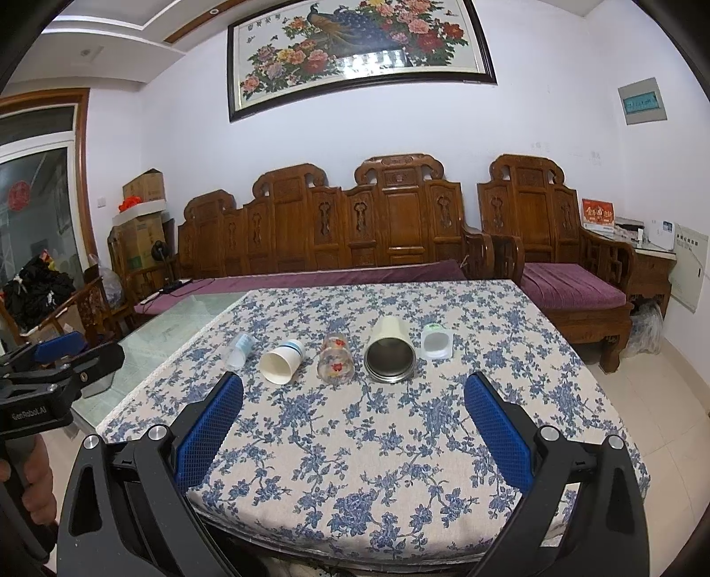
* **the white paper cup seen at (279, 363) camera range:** 48.8 cm
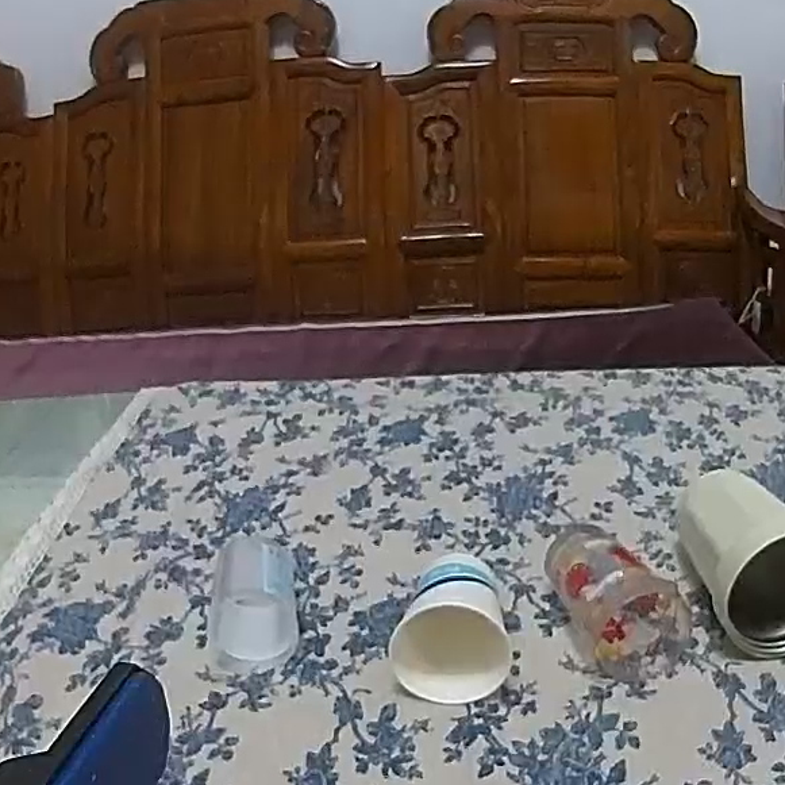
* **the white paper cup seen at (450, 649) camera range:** 47.2 cm
